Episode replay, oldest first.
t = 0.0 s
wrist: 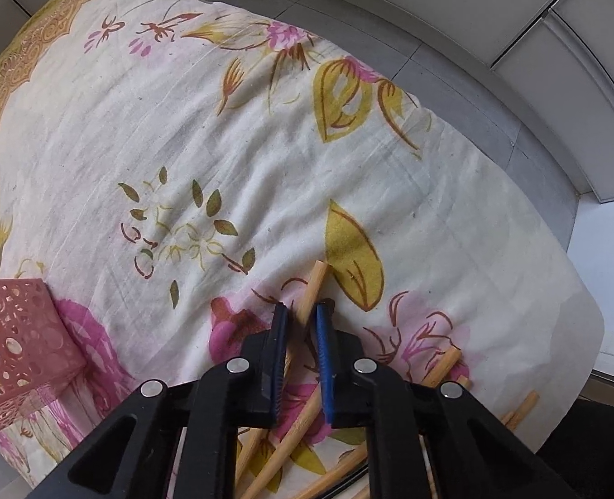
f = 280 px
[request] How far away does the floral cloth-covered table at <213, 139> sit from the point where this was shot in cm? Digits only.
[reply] 12.9
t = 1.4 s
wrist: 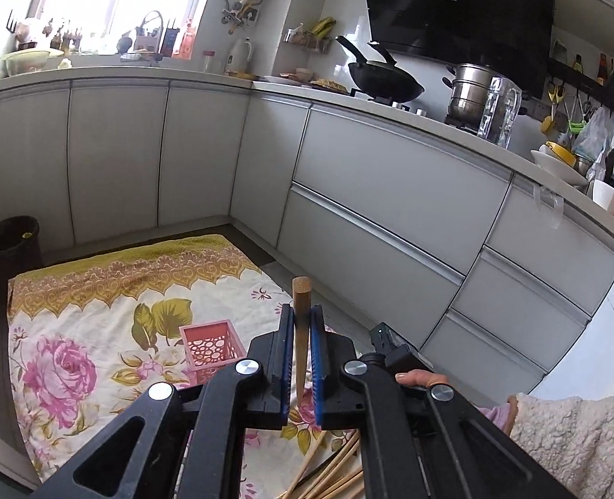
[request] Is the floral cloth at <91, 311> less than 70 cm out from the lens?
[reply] Yes.
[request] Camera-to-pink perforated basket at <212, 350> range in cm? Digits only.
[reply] 38.0
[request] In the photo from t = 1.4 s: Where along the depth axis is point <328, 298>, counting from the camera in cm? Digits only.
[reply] 116.6
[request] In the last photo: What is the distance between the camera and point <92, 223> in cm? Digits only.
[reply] 89.0
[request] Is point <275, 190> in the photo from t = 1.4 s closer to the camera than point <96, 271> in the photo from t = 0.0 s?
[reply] No.
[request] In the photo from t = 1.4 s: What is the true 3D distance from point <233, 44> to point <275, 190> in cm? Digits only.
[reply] 110.6
